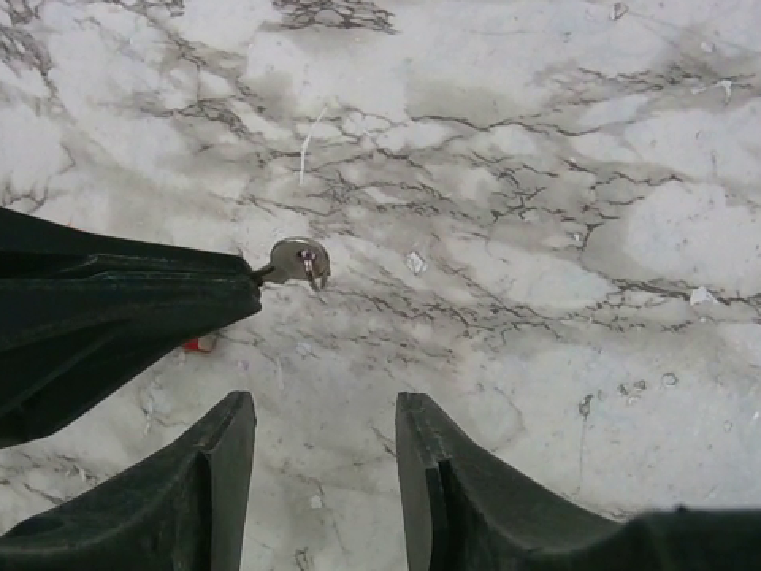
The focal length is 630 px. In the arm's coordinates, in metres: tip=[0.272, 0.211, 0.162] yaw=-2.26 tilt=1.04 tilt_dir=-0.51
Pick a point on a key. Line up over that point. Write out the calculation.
Key: pixel (300, 260)
Spot straight below the gripper: (425, 406)
Offset right in the picture ≈ -0.011 m
Offset up in the picture ≈ 0.038 m
Picture right, in the arm's axes = (cos(yaw), sin(yaw)) = (cos(-2.26), sin(-2.26)) = (-0.636, -0.772)
Picture up, in the arm's axes = (-sin(yaw), cos(yaw)) = (0.772, -0.636)
Move = offset right · picture right + offset up · picture up = -0.011 · (-0.636, -0.772) + 0.038 · (0.772, -0.636) = (0.036, -0.016) m
Target = tip + move = (0.272, 0.211) + (0.036, -0.016) = (0.308, 0.195) m
Distance to move = √(0.036² + (-0.016)²) = 0.039 m
Lined up before moving (within 0.02 m)? 0.039 ≥ 0.02, so no
